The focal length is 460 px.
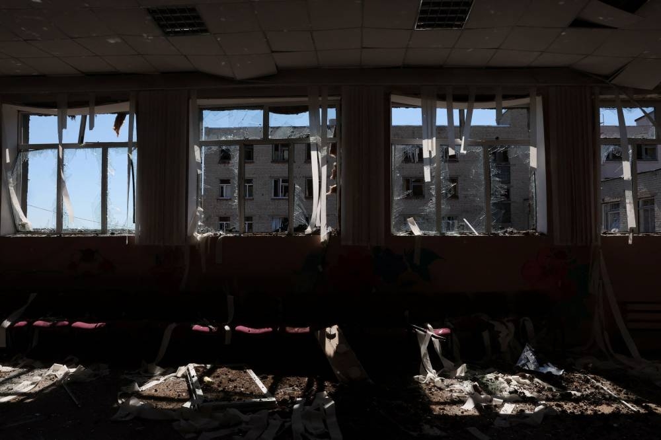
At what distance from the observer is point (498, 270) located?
5562 millimetres

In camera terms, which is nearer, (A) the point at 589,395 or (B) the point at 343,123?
(A) the point at 589,395

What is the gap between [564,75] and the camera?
5582mm

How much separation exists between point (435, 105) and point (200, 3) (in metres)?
2.94

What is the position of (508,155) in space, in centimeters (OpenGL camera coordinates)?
(226, 82, -587)

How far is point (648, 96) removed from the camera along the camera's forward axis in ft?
18.9

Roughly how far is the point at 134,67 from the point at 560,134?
520 cm

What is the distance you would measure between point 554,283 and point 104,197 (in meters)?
5.81

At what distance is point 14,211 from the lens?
6246 mm

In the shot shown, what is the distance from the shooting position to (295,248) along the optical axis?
564cm

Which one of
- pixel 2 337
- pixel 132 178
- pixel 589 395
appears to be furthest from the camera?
pixel 132 178

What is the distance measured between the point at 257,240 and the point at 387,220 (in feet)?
5.28

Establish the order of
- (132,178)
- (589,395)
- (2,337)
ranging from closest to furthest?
(589,395) → (2,337) → (132,178)

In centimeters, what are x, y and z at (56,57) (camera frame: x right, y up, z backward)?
(-312, 185, -528)

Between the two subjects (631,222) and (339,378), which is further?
(631,222)

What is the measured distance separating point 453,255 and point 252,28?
11.1 ft

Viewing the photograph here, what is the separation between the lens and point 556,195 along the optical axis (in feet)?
18.0

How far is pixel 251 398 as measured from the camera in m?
3.79

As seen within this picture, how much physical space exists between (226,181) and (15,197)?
9.43 ft

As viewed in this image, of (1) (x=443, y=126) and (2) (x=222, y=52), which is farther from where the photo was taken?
(1) (x=443, y=126)

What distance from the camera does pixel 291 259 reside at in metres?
5.63

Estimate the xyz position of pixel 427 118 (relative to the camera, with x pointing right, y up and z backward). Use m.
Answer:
(1.18, 1.23, -5.62)

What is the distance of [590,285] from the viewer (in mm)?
5512
